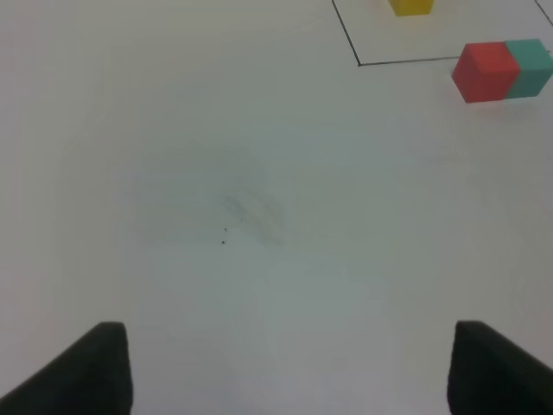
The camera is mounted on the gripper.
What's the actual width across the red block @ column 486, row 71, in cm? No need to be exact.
Approx. 6 cm
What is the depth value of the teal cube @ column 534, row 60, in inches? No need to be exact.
Approx. 19 in
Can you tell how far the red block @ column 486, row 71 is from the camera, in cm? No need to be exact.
Approx. 48 cm
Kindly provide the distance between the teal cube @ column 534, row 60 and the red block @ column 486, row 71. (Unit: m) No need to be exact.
Approx. 0.05 m
